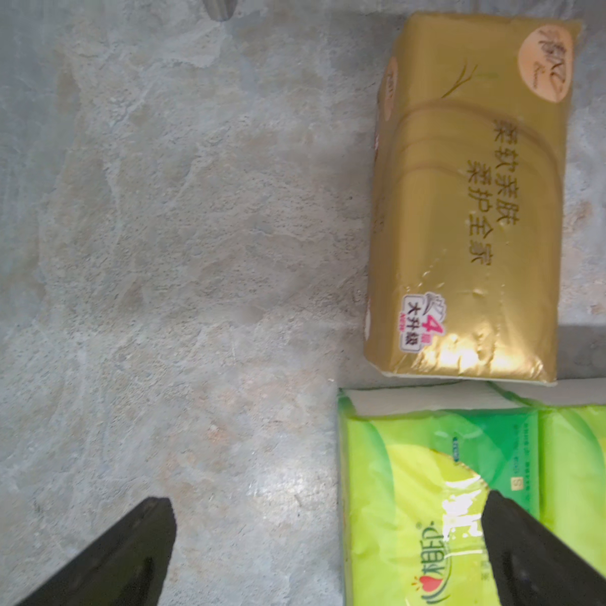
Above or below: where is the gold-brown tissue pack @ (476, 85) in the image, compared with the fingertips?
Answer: above
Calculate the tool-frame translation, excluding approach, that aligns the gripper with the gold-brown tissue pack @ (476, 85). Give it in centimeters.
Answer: 6.4 centimeters to the right; 10.5 centimeters up
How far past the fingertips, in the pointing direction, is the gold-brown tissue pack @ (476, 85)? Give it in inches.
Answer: 4.5 inches
